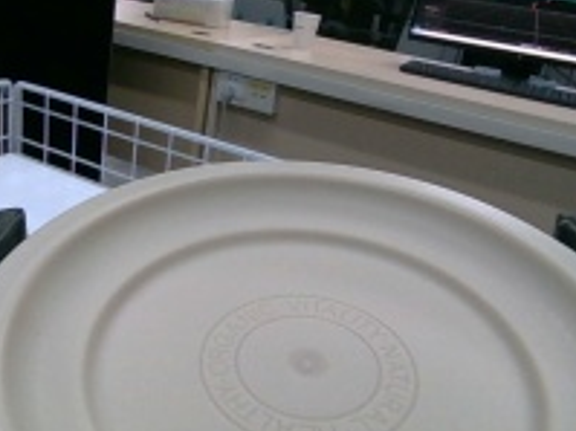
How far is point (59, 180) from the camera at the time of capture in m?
0.395

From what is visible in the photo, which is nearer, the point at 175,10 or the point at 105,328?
the point at 105,328

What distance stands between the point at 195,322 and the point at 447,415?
0.033 metres

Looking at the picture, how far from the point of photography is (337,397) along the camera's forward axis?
7.9 centimetres

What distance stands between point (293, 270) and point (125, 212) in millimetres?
26

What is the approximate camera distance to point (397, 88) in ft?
4.821

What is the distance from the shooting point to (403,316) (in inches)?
3.49

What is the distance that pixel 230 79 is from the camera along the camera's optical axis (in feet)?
5.389

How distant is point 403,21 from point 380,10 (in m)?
0.094

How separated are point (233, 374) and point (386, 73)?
155.2 cm

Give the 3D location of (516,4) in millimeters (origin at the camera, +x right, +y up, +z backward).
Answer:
(586, 547, -1670)

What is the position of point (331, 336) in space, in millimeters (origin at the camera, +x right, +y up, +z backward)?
(6, -16, -86)

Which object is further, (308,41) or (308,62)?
(308,41)

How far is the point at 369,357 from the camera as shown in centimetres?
8.4

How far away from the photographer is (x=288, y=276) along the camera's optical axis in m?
0.092

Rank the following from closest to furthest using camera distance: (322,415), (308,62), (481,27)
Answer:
(322,415) → (308,62) → (481,27)

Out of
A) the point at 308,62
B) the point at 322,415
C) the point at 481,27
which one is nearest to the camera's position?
the point at 322,415

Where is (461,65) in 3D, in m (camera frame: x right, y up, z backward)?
(0.484, 0.426, -1.816)

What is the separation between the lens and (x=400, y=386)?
8.1cm

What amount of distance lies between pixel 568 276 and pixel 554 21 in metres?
1.764

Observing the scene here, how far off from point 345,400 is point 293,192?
1.41 inches

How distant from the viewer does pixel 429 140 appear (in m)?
1.493

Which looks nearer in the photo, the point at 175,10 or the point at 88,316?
the point at 88,316
